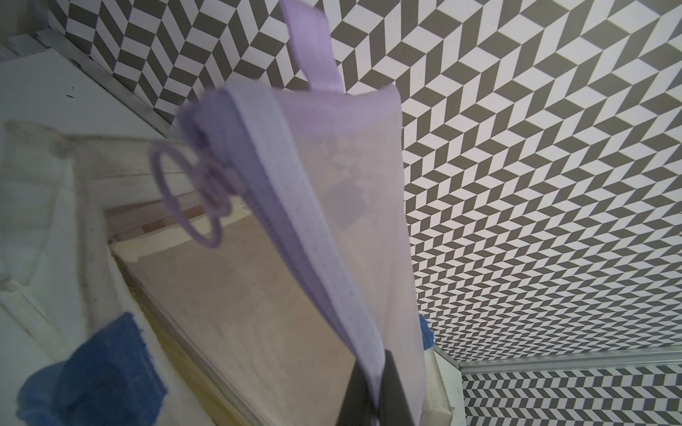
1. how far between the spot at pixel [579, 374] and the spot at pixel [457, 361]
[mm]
About 315 millimeters
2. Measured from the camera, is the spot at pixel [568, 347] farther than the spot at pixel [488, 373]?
No
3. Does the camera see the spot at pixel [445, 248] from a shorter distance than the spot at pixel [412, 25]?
No
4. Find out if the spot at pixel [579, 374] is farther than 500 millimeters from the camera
Yes
